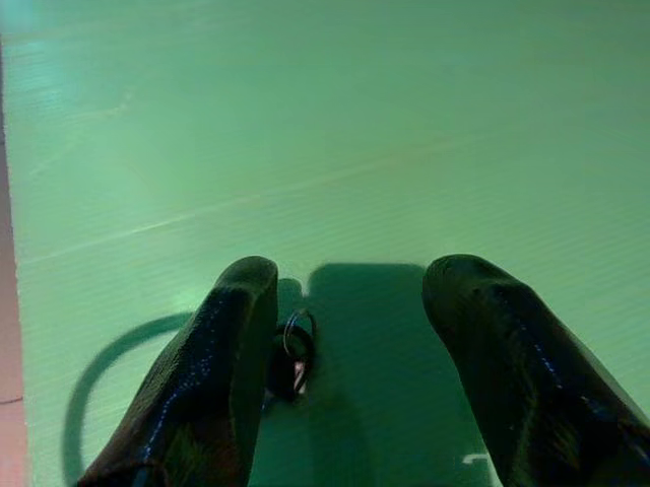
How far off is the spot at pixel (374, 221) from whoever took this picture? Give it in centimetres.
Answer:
I'd estimate 15.3 cm.
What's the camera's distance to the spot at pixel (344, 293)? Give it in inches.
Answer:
That's 5.5 in.
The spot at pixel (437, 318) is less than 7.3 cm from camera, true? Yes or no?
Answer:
No
